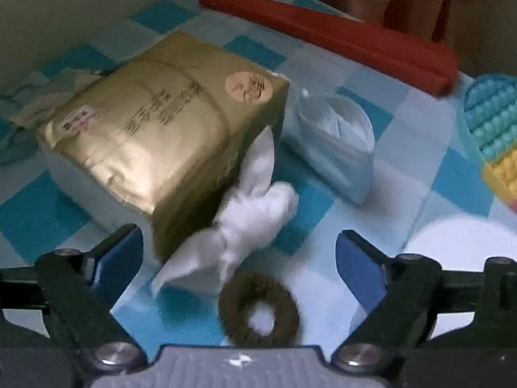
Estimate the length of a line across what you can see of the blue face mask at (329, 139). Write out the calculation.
Physical size ≈ 5.7 cm
Endpoints: (321, 177), (339, 95)
Size in pixels = √((339 - 321)² + (177 - 95)²) = 84 px
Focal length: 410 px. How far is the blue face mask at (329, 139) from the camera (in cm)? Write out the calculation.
Distance = focal length × physical size / size in pixels = 410 × 5.7 / 84 = 27.8 cm
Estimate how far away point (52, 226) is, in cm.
24.4
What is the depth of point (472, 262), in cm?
17.2
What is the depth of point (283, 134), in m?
0.305
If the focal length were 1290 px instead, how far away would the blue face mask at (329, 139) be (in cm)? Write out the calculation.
Distance = focal length × physical size / size in pixels = 1290 × 5.7 / 84 = 87.5 cm
